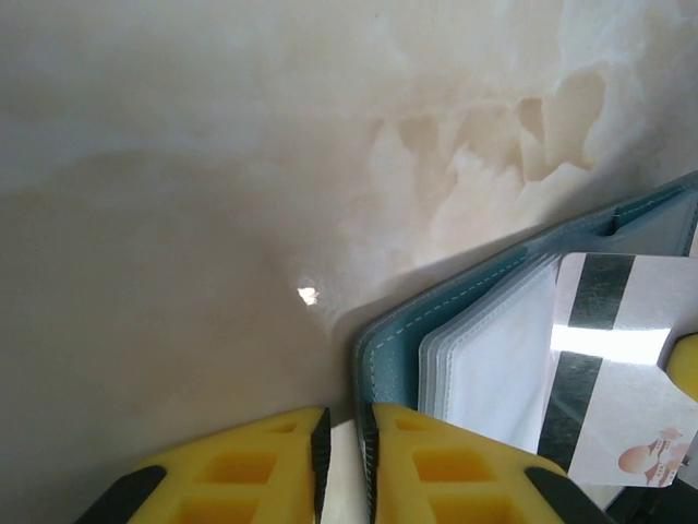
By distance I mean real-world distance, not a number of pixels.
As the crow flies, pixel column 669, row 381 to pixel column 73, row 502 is 6.0 inches.
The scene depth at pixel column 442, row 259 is 3.8 inches.
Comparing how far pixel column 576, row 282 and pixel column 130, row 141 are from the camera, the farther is pixel column 576, row 282.
